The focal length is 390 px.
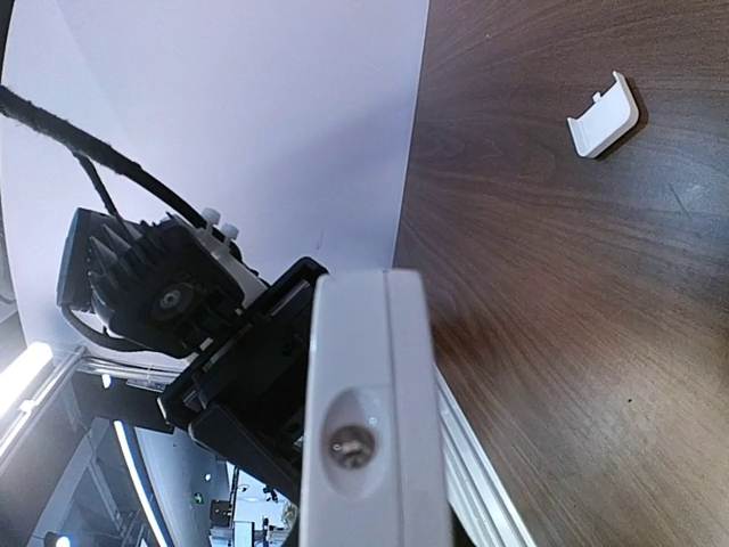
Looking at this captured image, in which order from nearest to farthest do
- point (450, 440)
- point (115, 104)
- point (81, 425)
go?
point (450, 440)
point (115, 104)
point (81, 425)

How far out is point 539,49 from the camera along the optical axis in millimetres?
280

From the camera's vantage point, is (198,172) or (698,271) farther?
(198,172)

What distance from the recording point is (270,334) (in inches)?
5.94

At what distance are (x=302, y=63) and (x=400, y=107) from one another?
0.203 metres

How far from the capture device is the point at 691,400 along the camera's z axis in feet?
0.452

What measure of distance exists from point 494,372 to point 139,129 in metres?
0.750

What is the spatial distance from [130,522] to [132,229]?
5441mm

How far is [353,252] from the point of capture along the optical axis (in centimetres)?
77.9

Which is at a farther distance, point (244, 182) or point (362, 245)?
point (362, 245)

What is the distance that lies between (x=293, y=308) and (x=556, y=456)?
0.221 metres

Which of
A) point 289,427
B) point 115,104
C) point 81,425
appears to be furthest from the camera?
point 81,425

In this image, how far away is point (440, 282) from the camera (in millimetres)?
501

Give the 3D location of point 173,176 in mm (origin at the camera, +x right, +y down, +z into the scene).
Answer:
(-389, -188, 684)

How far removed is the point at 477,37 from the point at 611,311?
366 millimetres

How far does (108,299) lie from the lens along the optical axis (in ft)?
0.275

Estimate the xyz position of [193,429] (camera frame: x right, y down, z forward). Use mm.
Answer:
(-70, 63, 134)

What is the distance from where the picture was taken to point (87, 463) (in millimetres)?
2868

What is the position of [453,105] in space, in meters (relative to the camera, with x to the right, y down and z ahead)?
(0.112, -0.221, 0.476)

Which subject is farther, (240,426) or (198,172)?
(198,172)

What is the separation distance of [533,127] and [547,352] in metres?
0.188

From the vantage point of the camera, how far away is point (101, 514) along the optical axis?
9.823ft

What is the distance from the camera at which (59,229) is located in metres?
0.677
